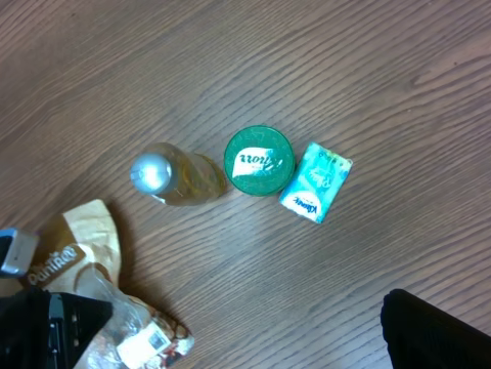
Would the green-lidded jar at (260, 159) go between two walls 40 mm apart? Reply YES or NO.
NO
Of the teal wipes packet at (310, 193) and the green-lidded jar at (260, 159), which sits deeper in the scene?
The teal wipes packet
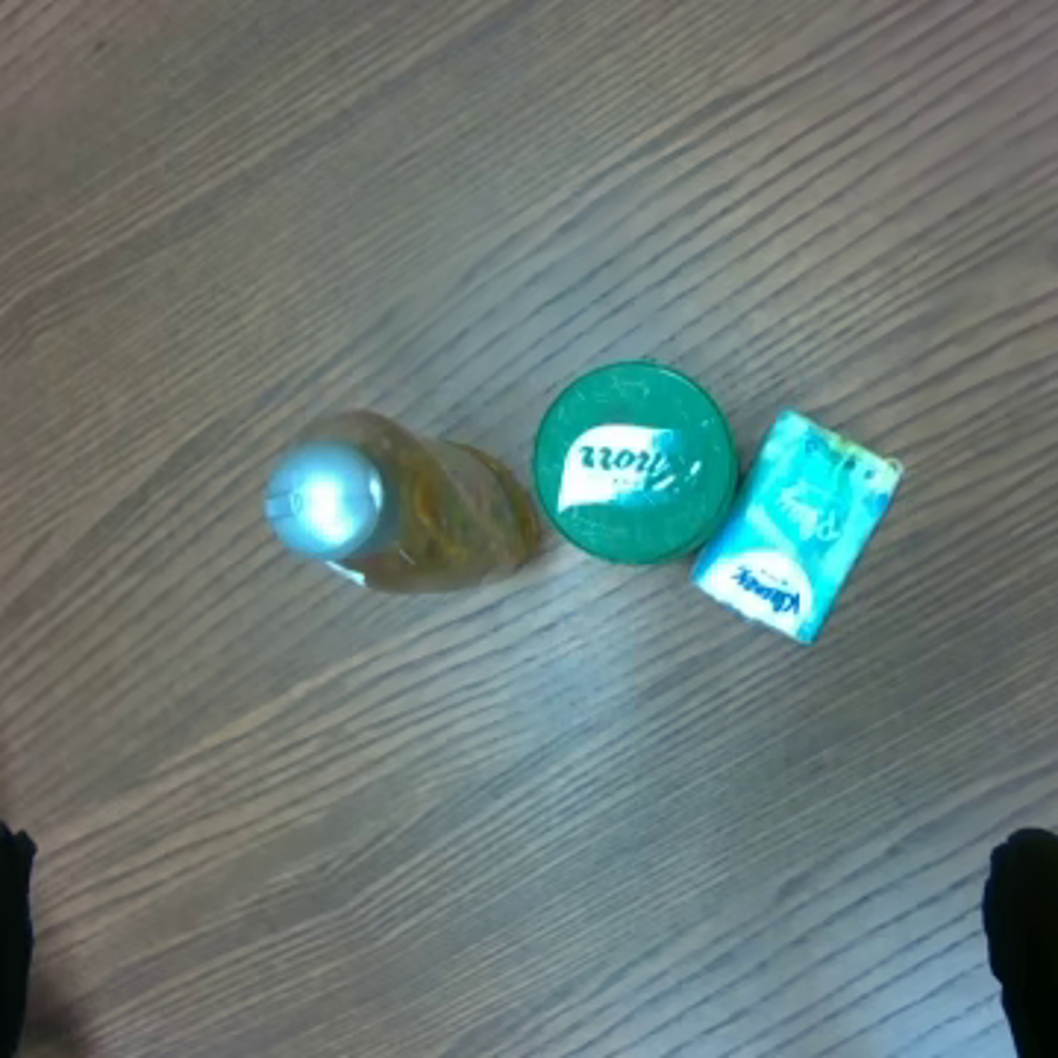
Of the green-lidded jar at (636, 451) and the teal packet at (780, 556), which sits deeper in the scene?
The teal packet
